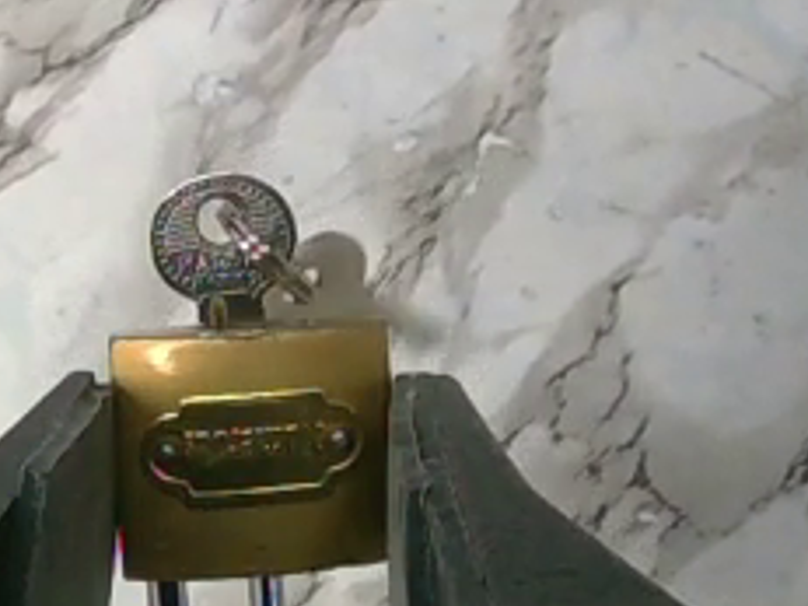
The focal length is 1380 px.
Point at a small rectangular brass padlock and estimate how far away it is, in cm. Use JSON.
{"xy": [250, 453], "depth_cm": 14.2}
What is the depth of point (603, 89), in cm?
29.6
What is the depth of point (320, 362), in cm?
14.3
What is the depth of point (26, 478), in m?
0.109
